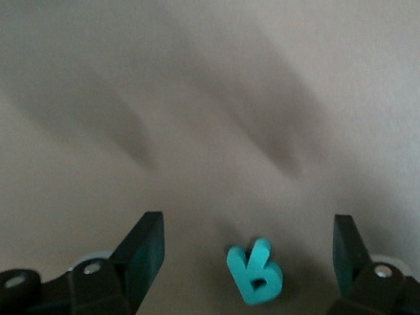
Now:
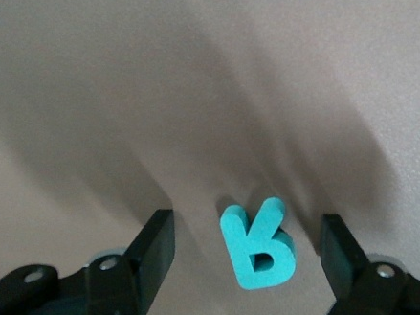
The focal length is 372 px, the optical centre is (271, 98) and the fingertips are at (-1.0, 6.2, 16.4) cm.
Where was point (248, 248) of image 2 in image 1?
[248, 276]
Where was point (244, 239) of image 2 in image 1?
[244, 271]
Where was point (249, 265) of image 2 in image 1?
[250, 287]
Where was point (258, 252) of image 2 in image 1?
[255, 278]
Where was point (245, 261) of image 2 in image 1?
[247, 285]
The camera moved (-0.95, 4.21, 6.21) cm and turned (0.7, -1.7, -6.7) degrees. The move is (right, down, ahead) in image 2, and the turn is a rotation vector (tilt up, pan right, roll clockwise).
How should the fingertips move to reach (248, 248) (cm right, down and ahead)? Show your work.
Same point in image 1: (248, 276)
Lens distortion: small
With the camera's turn undone = (248, 276) rotated by (-0.7, 1.7, 6.7) degrees = (238, 278)
Parallax in y = 278 - 248 = 30 px
Pixels from centre = 278 - 98 = 180 px
Depth = (focal length * move down - pixels from centre * move ahead) / parallax = (372 * 4.21 - 180 * 6.21) / 30 = (1566.12 - 1117.8) / 30 = 448.32 / 30 = 14.9 cm
Right of the camera = (x - centre x) * depth / focal length = (248 - 271) * 14.9 / 372 = -0.9 cm
Down from the camera = (y - centre y) * depth / focal length = (248 - 98) * 14.9 / 372 = 6.0 cm
Offset = (right, down, depth) - fingertips = (-0.9, 6.0, 14.9) - (-1.0, 6.2, 16.4) = (0.1, -0.2, -1.5) cm
Is that point where the fingertips would close? yes
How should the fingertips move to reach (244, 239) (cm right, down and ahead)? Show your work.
Same point in image 1: (244, 271)
Lens distortion: small
With the camera's turn undone = (244, 271) rotated by (-0.7, 1.7, 6.7) degrees = (235, 272)
Parallax in y = 272 - 239 = 33 px
Pixels from centre = 272 - 98 = 174 px
Depth = (focal length * move down - pixels from centre * move ahead) / parallax = (372 * 4.21 - 174 * 6.21) / 33 = (1566.12 - 1080.54) / 33 = 485.58 / 33 = 14.7 cm
Right of the camera = (x - centre x) * depth / focal length = (244 - 271) * 14.7 / 372 = -1.1 cm
Down from the camera = (y - centre y) * depth / focal length = (239 - 98) * 14.7 / 372 = 5.6 cm
Offset = (right, down, depth) - fingertips = (-1.1, 5.6, 14.7) - (-1.0, 6.2, 16.4) = (-0.1, -0.6, -1.7) cm
Is that point where the fingertips would close? yes
